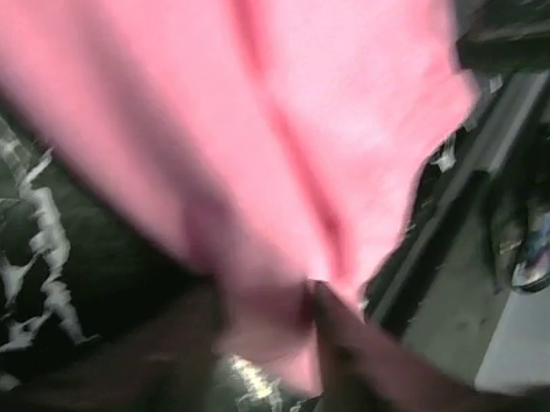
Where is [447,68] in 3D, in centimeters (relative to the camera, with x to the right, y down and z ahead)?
(7.8, -6.3, 24.5)

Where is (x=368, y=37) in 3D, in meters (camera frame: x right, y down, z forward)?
(0.034, -0.062, 0.198)

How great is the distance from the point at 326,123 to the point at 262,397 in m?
0.096

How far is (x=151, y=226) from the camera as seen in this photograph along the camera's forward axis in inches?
5.21

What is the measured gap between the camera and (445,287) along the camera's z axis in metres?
0.301

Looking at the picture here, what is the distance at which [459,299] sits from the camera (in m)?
0.317

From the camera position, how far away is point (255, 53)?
0.509 feet

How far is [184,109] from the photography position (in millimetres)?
133

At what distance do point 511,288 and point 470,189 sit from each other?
4.24 inches

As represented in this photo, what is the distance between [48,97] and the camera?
4.23 inches

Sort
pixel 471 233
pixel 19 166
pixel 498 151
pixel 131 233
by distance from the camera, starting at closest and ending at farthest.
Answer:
pixel 19 166
pixel 131 233
pixel 471 233
pixel 498 151

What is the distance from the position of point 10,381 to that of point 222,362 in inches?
2.64

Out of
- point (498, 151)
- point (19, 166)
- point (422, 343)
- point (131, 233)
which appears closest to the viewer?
point (19, 166)

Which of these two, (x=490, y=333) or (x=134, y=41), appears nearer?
(x=134, y=41)

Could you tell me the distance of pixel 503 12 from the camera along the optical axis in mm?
203

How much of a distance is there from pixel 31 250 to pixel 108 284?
2.2 cm

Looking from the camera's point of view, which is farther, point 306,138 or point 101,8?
point 306,138

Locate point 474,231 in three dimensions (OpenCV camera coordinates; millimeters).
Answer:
(123, 16, 327)

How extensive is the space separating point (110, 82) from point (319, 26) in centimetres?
8.1

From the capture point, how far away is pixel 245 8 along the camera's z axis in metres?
0.150

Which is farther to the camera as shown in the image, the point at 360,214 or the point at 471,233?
the point at 471,233

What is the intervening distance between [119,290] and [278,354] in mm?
54

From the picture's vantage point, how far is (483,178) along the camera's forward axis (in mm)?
338
